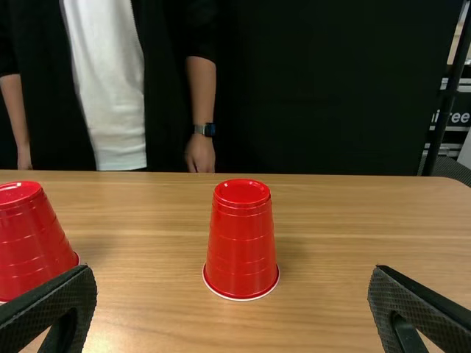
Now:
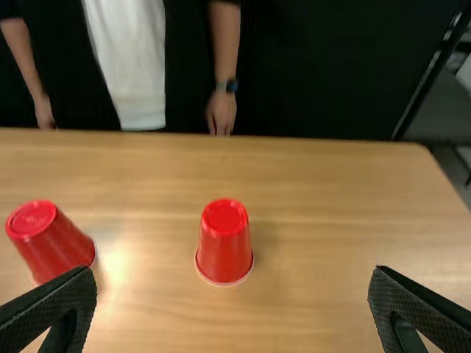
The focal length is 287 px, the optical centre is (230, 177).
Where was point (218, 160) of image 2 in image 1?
hidden
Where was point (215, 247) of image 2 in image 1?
[231, 228]
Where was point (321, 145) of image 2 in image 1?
[337, 178]
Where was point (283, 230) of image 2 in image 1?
[311, 244]
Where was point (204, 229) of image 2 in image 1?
[219, 204]
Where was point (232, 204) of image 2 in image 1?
[252, 183]
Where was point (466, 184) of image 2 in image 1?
out of view
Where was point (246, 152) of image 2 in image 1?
hidden
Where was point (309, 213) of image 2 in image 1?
[338, 229]
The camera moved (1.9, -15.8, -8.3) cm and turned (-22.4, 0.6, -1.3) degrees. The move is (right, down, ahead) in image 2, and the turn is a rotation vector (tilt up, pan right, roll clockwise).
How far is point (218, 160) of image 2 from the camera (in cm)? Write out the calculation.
Match in image 1: hidden, so can't triangulate
Depth: about 62.0 cm
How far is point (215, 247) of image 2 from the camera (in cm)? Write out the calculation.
Match in image 1: (231, 228)
Lens distortion: small
With the camera's turn undone = (231, 228) rotated by (22.4, -0.6, 1.3) degrees = (228, 114)
Parallax in y = 114 - 247 = -133 px
Pixels from centre = 114 - 177 = -63 px
Depth = (focal length * move down - pixels from centre * move ahead) / parallax = (287 * (-15.8) - (-63) * (-8.3)) / (-133) = (-4534.6 - 522.9) / (-133) = -5057.5 / (-133) = 38.0 cm
